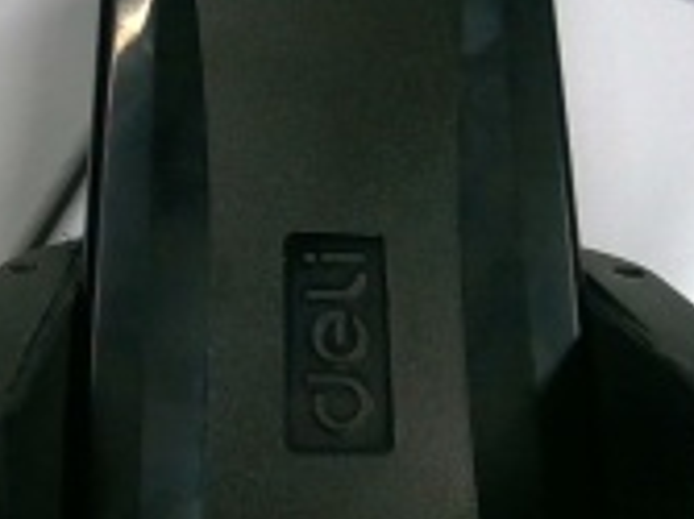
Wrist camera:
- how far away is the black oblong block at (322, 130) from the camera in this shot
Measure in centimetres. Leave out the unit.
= 8.3
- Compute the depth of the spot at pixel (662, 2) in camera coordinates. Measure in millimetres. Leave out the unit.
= 135
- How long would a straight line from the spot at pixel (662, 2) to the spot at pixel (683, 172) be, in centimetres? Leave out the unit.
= 2.6
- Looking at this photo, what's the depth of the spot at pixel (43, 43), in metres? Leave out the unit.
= 0.127
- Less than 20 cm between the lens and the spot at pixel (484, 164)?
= Yes.
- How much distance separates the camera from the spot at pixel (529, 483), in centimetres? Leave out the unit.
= 7.7
